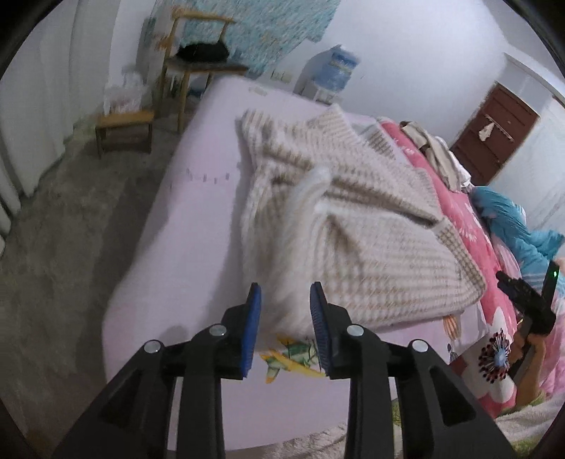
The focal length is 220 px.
The z-distance from the camera to point 439,286 is 26cm.
Measured point to point, point 279,424 and point 434,164 are 82cm apart.
The picture puts point 221,297 at a depth of 18cm.
